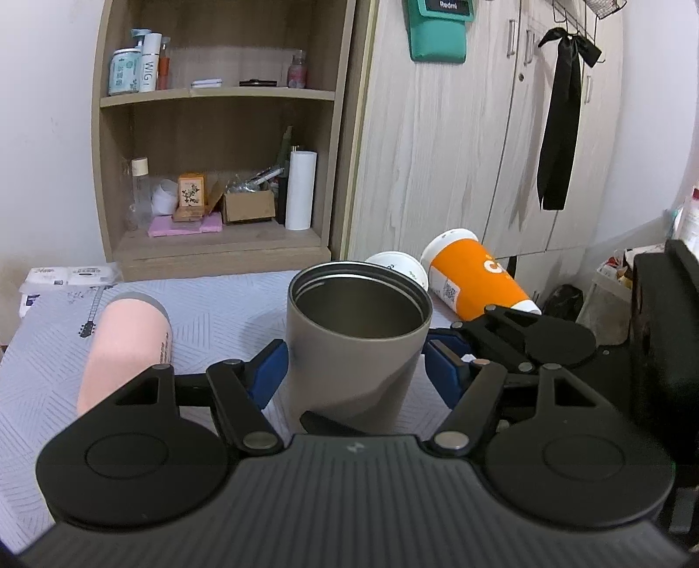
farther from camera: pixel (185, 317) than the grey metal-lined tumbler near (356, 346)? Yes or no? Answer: yes
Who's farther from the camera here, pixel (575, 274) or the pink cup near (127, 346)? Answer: pixel (575, 274)
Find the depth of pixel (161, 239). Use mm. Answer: ~610 millimeters
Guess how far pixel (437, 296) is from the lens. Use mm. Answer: ~371 millimeters
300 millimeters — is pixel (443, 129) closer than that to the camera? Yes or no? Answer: no
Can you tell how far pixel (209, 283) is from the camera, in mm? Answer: ~337 millimeters
